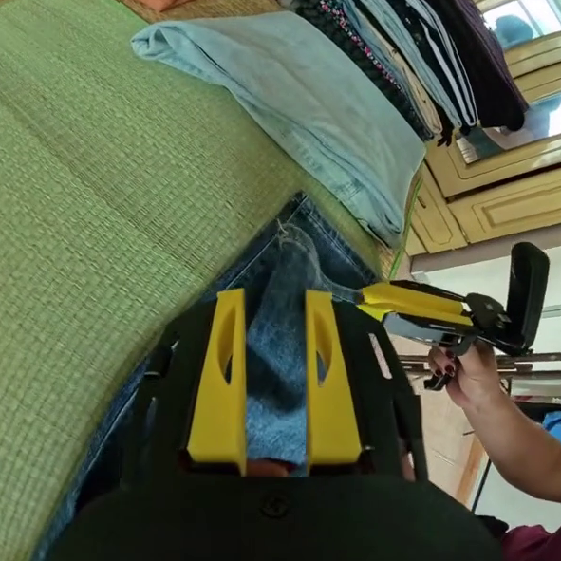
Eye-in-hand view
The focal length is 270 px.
deeper of the point at (x=441, y=241) and the point at (x=447, y=170) ... the point at (x=441, y=241)
deeper of the point at (x=93, y=389) and the point at (x=143, y=267) ... the point at (x=143, y=267)
deeper of the point at (x=505, y=191) and the point at (x=306, y=107) ... the point at (x=505, y=191)
depth at the point at (x=45, y=406) ... 21.9 cm
real distance the point at (x=505, y=191) to the point at (x=143, y=267) ... 230.1 cm
